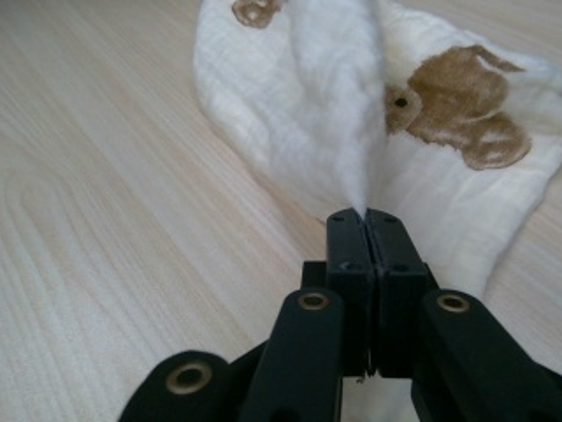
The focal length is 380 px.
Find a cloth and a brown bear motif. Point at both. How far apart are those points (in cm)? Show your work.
Cloth: at (376, 109), depth ≈ 12.7 cm
Brown bear motif: at (443, 109), depth ≈ 16.9 cm
Gap across the image ≈ 3.7 cm
Depth gap = 16.9 - 12.7 = 4.2 cm
Total distance = √(gap across the image² + depth gap²) = √(3.7² + 4.2²) = 5.6 cm
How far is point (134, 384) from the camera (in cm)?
12.7
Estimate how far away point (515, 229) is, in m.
0.149
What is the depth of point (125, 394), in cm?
12.6
